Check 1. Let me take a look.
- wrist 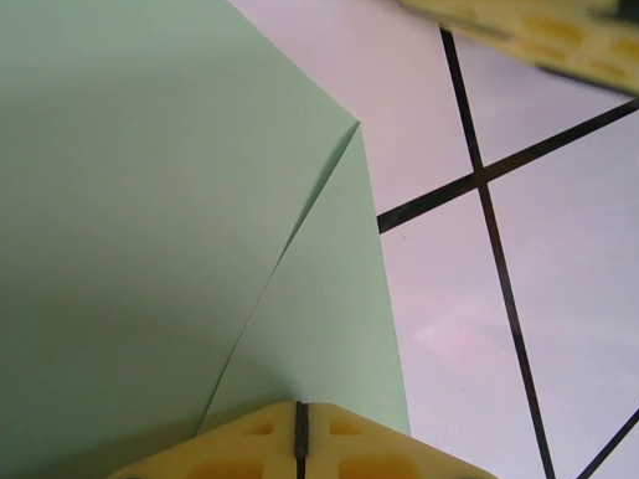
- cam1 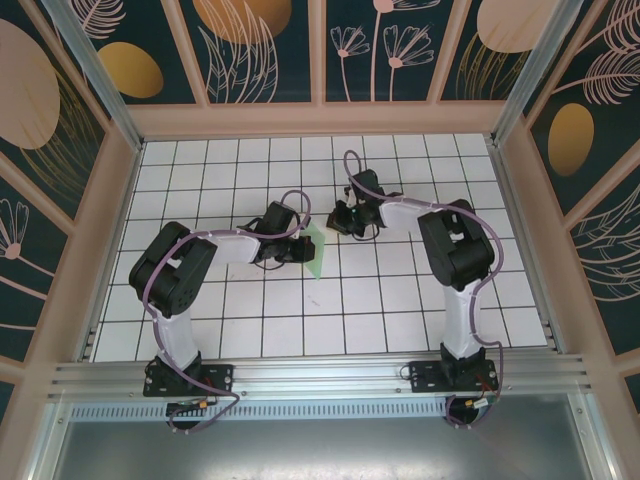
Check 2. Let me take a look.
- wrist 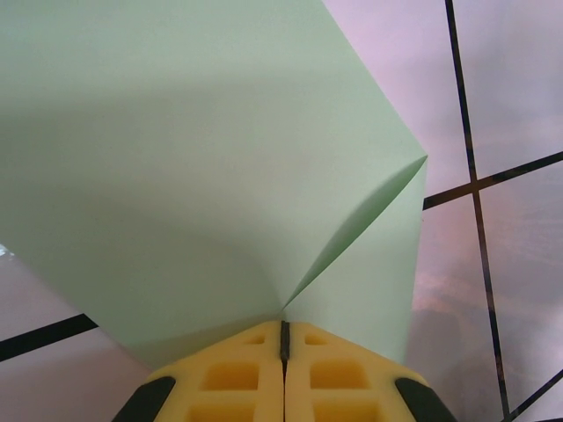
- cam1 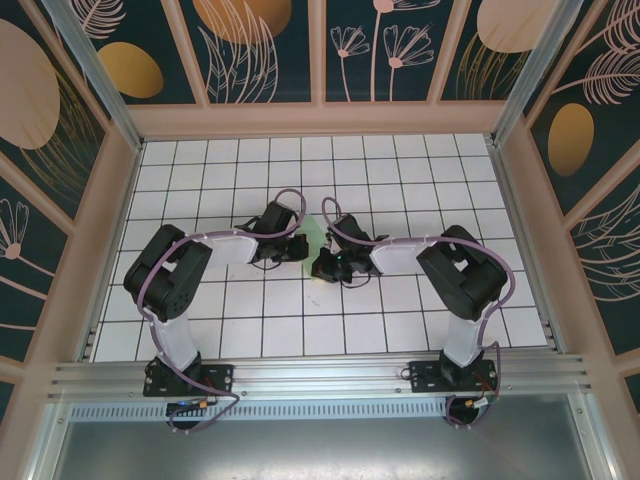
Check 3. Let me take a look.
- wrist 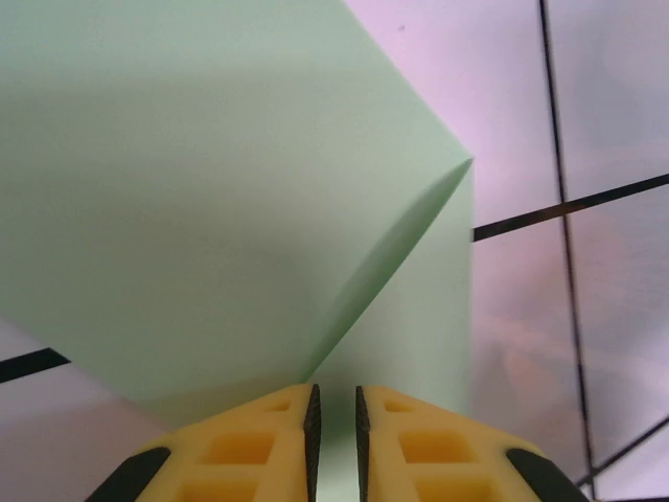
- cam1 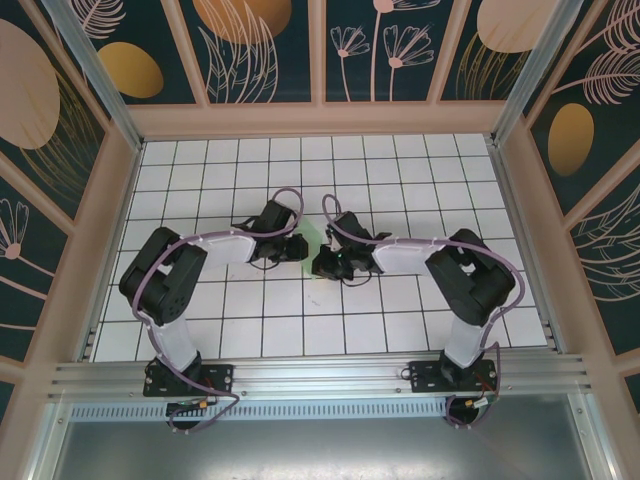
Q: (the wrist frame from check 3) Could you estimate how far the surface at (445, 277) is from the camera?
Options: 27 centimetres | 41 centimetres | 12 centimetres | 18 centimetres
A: 12 centimetres
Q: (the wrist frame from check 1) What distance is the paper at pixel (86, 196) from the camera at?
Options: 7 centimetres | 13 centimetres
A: 7 centimetres
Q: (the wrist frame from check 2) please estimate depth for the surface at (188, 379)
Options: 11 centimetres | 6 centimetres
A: 6 centimetres
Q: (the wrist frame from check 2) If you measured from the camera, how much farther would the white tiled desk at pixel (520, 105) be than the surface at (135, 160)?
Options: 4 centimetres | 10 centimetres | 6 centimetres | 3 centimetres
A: 6 centimetres
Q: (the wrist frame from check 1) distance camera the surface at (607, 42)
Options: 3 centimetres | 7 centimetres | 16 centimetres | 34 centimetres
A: 7 centimetres
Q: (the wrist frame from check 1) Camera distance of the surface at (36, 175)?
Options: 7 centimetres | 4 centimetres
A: 7 centimetres
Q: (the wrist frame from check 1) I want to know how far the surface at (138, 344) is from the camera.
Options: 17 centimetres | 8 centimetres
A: 8 centimetres
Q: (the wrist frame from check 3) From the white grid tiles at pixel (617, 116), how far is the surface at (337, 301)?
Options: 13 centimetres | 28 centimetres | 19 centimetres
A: 13 centimetres
